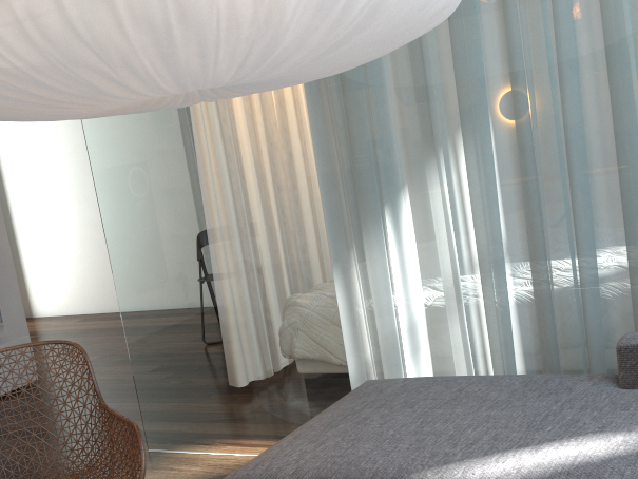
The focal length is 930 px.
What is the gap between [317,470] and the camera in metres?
2.48

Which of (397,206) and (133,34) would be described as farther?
(397,206)

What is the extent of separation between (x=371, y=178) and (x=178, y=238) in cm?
96

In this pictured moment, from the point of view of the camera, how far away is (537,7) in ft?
10.1

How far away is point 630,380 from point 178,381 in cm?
206

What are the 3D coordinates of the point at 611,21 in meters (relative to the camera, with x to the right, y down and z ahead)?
(0.91, -0.67, 2.98)

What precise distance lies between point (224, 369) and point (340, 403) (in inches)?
39.9

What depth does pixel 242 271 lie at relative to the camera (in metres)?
3.84

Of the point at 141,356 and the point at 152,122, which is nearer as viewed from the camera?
the point at 152,122

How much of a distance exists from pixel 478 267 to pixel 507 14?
861 mm

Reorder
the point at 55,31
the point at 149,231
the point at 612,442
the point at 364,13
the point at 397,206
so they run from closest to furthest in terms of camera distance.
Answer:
1. the point at 55,31
2. the point at 364,13
3. the point at 612,442
4. the point at 397,206
5. the point at 149,231

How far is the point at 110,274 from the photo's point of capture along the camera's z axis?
864 cm

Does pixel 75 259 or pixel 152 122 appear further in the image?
pixel 75 259

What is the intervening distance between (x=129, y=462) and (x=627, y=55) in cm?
212

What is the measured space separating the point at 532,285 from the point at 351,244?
0.70 meters

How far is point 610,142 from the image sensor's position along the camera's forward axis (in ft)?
9.98

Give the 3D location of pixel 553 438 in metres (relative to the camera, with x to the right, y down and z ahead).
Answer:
(0.60, 0.51, 2.39)

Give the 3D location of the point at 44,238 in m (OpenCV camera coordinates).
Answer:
(-2.65, 0.00, 8.97)

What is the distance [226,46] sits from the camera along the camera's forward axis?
71.9 inches

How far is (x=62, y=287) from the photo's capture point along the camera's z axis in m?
8.97

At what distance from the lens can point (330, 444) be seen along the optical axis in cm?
264

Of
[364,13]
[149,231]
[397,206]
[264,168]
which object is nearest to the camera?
[364,13]

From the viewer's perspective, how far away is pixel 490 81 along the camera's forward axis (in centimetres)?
320
